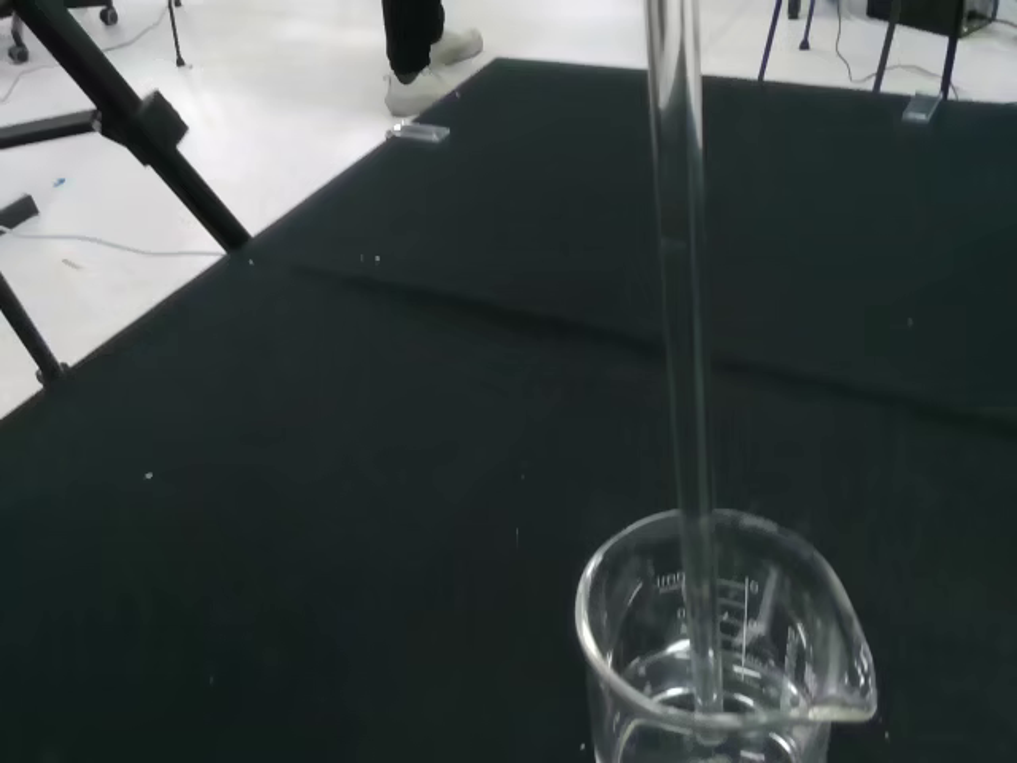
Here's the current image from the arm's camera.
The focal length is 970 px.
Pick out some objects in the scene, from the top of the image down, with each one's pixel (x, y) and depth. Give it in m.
- white shoe: [453, 48], 2.634 m
- white shoe: [428, 88], 2.480 m
- black metal tripod: [150, 127], 0.583 m
- clear glass beaker: [796, 658], 0.271 m

